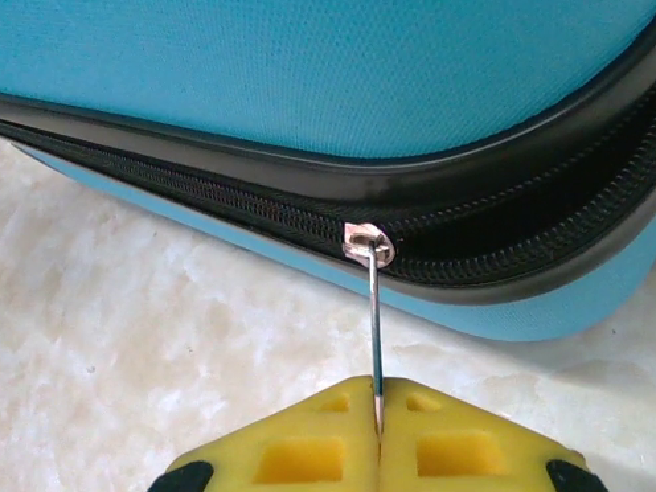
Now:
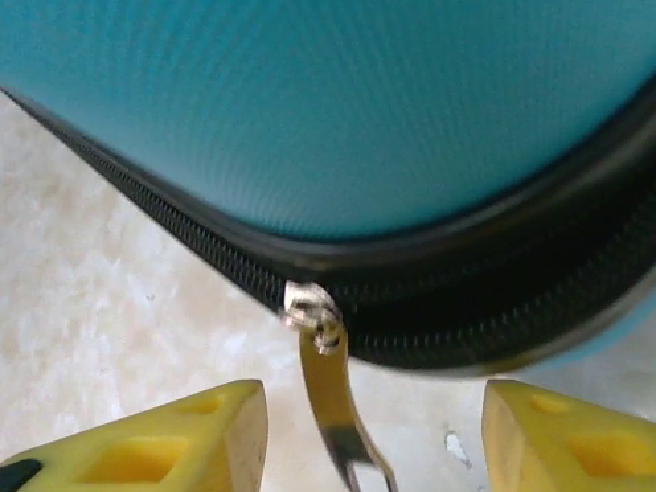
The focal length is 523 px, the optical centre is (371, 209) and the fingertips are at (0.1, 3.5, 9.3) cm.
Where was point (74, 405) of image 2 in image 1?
[11, 485]
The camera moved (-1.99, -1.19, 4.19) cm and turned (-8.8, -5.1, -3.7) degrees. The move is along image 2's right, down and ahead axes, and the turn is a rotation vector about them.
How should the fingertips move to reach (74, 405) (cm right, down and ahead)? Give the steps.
Match in image 1: (11, 485)
Lens distortion: small
Without the rotation = (11, 485) rotated by (8.8, 5.1, 3.7) degrees = (82, 359)
Parallax in y = 359 - 405 = -46 px
Pixels from centre = 359 - 209 = 150 px
Depth = (focal length · move down - pixels from centre · move ahead) / parallax = (523 · (-1.19) - 150 · 4.19) / (-46) = (-622.37 - 628.5) / (-46) = -1250.87 / (-46) = 27.2 cm
Right of the camera ≈ -15.7 cm
Down from the camera ≈ 10.4 cm
From the fingertips = (right, down, depth) - fingertips = (-15.7, 10.4, 27.2) - (0.1, 3.5, 9.3) = (-15.8, 6.9, 17.9) cm
Would closing now pinch that exact spot? no
